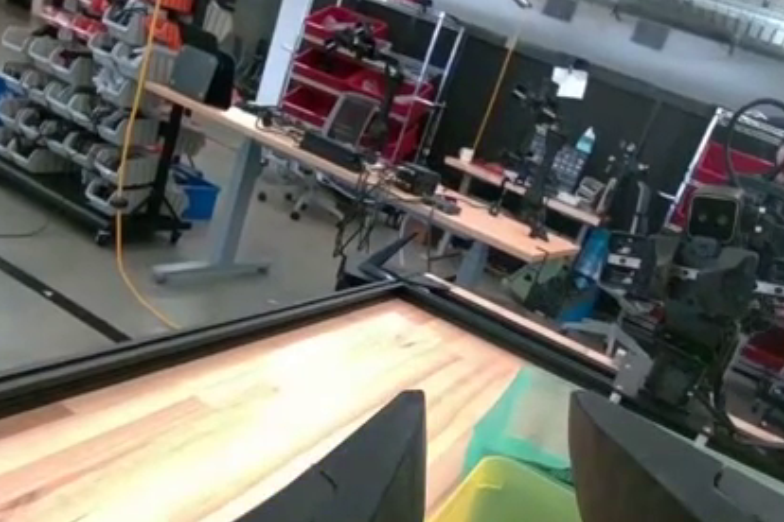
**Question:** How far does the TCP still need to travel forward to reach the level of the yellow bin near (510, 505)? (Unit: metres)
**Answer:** 0.217

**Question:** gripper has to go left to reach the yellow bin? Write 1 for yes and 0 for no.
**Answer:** 0

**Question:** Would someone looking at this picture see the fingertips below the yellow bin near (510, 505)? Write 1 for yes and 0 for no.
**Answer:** 0

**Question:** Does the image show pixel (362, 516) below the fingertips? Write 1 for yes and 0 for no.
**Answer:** 1

